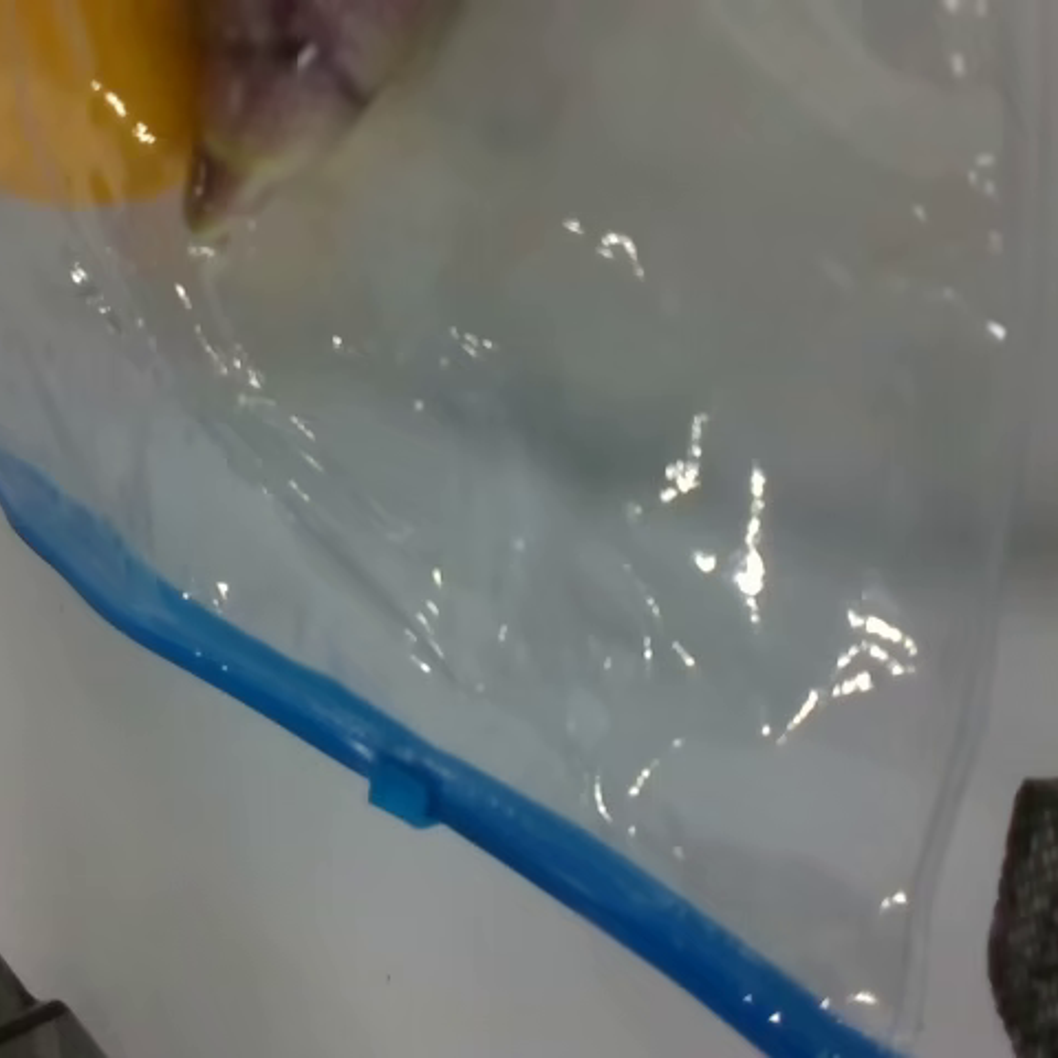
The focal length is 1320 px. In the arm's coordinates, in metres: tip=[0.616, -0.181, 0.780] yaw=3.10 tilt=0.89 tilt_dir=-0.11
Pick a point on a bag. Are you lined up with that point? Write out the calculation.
Bag: at (616, 441)
Where the gripper would land if it went straight down: (943, 657)
Gap right in the picture ~ -0.057 m
Gap up in the picture ~ 0.015 m
Picture right, in the arm's axes = (cos(yaw), sin(yaw)) = (cos(3.10), sin(3.10)) = (-0.999, 0.042)
Picture up, in the arm's axes = (-sin(yaw), cos(yaw)) = (-0.042, -0.999)
Move = gap right * picture right + gap up * picture up = -0.057 * (-0.999, 0.042) + 0.015 * (-0.042, -0.999) = (0.056, -0.017) m
New position = tip + move = (0.616, -0.181) + (0.056, -0.017) = (0.672, -0.198) m
Length of the move = sqrt(0.056**2 + (-0.017)**2) = 0.059 m
Lined up (within 0.02 m)? 0.059 >= 0.02, so no
